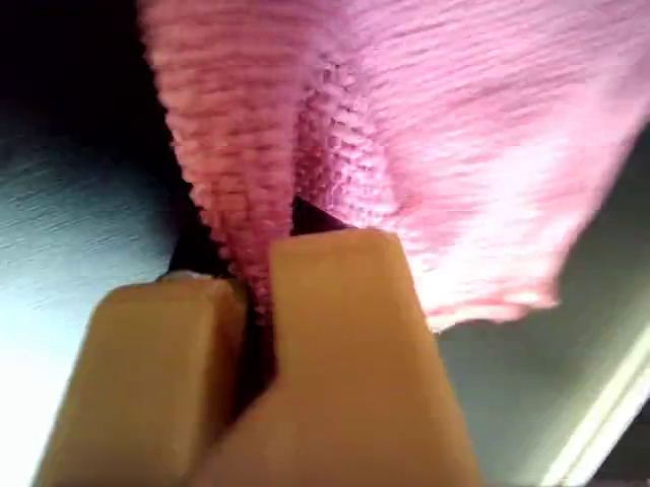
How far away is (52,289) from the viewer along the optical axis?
0.153 m

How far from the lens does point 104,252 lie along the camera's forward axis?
0.504 ft

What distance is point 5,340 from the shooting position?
154 millimetres

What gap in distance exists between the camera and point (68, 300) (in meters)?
0.157

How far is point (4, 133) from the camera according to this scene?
0.416ft

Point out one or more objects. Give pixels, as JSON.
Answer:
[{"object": "fabric", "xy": [305, 152]}]
